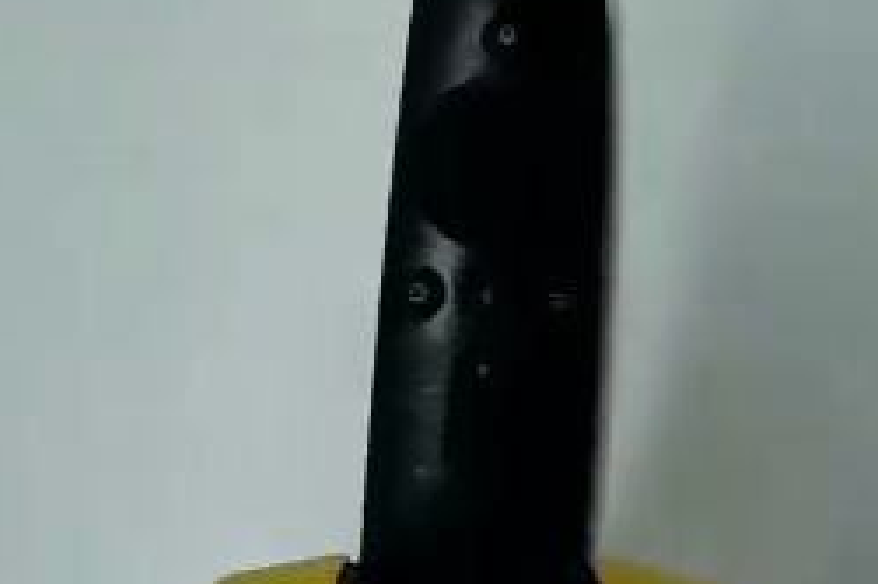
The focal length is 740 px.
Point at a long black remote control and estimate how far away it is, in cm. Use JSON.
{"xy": [473, 582], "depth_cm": 10.3}
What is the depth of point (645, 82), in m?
0.151
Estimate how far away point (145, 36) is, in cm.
16.3
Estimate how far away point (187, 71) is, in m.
0.160
